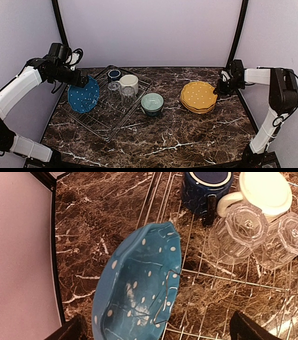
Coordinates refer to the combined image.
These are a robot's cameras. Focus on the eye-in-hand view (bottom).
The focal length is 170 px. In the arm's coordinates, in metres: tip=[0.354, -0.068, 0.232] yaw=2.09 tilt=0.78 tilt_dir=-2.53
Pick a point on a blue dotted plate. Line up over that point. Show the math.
Blue dotted plate: at (136, 298)
Going straight down, the gripper lands at: (169, 305)
Offset right in the picture ≈ -0.035 m
Offset up in the picture ≈ 0.015 m
Picture right, in the arm's axes = (cos(yaw), sin(yaw)) = (cos(2.09), sin(2.09)) = (-0.496, 0.868)
Picture up, in the arm's axes = (-sin(yaw), cos(yaw)) = (-0.868, -0.496)
Move = offset right × picture right + offset up × picture up = -0.035 × (-0.496, 0.868) + 0.015 × (-0.868, -0.496) = (0.004, -0.038) m
Goal = tip + move = (0.354, -0.068) + (0.004, -0.038) = (0.358, -0.106) m
Distance to move = √(0.004² + (-0.038)²) = 0.038 m
Lined up to begin with (within 0.02 m)? 0.038 ≥ 0.02, so no
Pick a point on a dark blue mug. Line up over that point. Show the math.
Dark blue mug: at (206, 178)
Going straight down, the gripper lands at: (169, 305)
Offset right in the picture ≈ 0.067 m
Offset up in the picture ≈ 0.180 m
Picture right, in the arm's axes = (cos(yaw), sin(yaw)) = (cos(2.09), sin(2.09)) = (-0.496, 0.868)
Picture up, in the arm's axes = (-sin(yaw), cos(yaw)) = (-0.868, -0.496)
Move = offset right × picture right + offset up × picture up = 0.067 × (-0.496, 0.868) + 0.180 × (-0.868, -0.496) = (-0.189, -0.031) m
Goal = tip + move = (0.354, -0.068) + (-0.189, -0.031) = (0.165, -0.099) m
Distance to move = √((-0.189)² + (-0.031)²) = 0.192 m
Lined up to begin with (within 0.02 m)? 0.192 ≥ 0.02, so no
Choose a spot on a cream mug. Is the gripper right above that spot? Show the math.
Cream mug: at (263, 188)
Going straight down, the gripper lands at: (169, 305)
Offset right in the picture ≈ 0.161 m
Offset up in the picture ≈ 0.161 m
Picture right, in the arm's axes = (cos(yaw), sin(yaw)) = (cos(2.09), sin(2.09)) = (-0.496, 0.868)
Picture up, in the arm's axes = (-sin(yaw), cos(yaw)) = (-0.868, -0.496)
Move = offset right × picture right + offset up × picture up = 0.161 × (-0.496, 0.868) + 0.161 × (-0.868, -0.496) = (-0.220, 0.060) m
Goal = tip + move = (0.354, -0.068) + (-0.220, 0.060) = (0.134, -0.008) m
Distance to move = √((-0.220)² + 0.060²) = 0.228 m
Lined up (within 0.02 m)? 0.228 ≥ 0.02, so no
